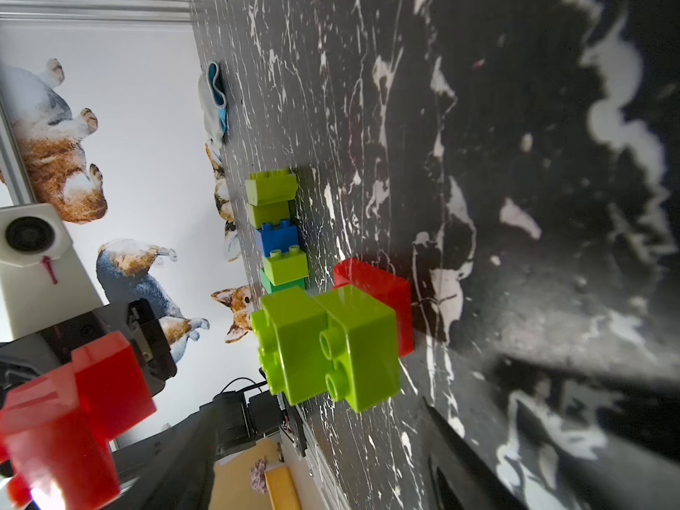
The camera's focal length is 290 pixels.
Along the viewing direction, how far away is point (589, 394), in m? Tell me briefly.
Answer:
About 0.069 m from the camera.
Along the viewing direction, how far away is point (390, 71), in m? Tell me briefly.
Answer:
Looks like 0.104 m.
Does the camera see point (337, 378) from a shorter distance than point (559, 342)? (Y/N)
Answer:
N
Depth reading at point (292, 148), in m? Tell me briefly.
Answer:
Its depth is about 0.213 m.
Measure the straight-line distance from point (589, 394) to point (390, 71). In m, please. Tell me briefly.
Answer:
Around 0.104 m, point to point.
